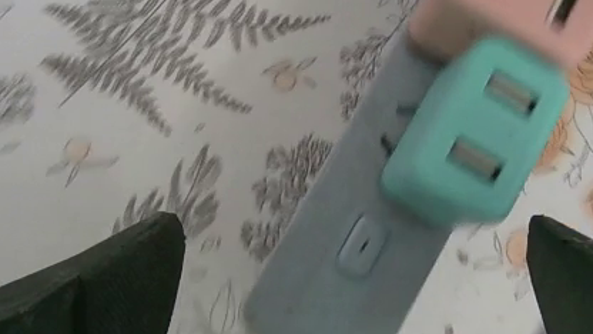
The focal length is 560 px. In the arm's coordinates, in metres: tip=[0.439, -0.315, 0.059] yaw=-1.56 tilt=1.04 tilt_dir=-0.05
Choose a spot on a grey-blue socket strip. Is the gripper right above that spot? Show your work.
Grey-blue socket strip: at (332, 256)
Spot straight below the gripper: (352, 225)
Offset right in the image ≈ -0.005 m
Offset up in the image ≈ -0.008 m
Image right, in the arm's axes = (cos(yaw), sin(yaw)) = (cos(-1.56), sin(-1.56)) = (0.011, -1.000)
Image up, in the arm's axes = (-sin(yaw), cos(yaw)) = (1.000, 0.011)
Move = offset right * image right + offset up * image up = -0.005 * (0.011, -1.000) + (-0.008) * (1.000, 0.011) = (-0.008, 0.005) m
Target = tip + move = (0.439, -0.315) + (-0.008, 0.005) = (0.431, -0.310) m
Distance to move = sqrt((-0.008)^2 + 0.005^2) = 0.009 m
Lined up (within 0.02 m)? 0.009 < 0.02, so yes
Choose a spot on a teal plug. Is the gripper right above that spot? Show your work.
Teal plug: at (475, 147)
Spot straight below the gripper: (352, 225)
Offset right in the image ≈ 0.024 m
Offset up in the image ≈ 0.016 m
Image right, in the arm's axes = (cos(yaw), sin(yaw)) = (cos(-1.56), sin(-1.56)) = (0.011, -1.000)
Image up, in the arm's axes = (-sin(yaw), cos(yaw)) = (1.000, 0.011)
Move = offset right * image right + offset up * image up = 0.024 * (0.011, -1.000) + 0.016 * (1.000, 0.011) = (0.016, -0.024) m
Target = tip + move = (0.439, -0.315) + (0.016, -0.024) = (0.455, -0.339) m
Distance to move = sqrt(0.016^2 + (-0.024)^2) = 0.029 m
Lined up (within 0.02 m)? 0.029 >= 0.02, so no
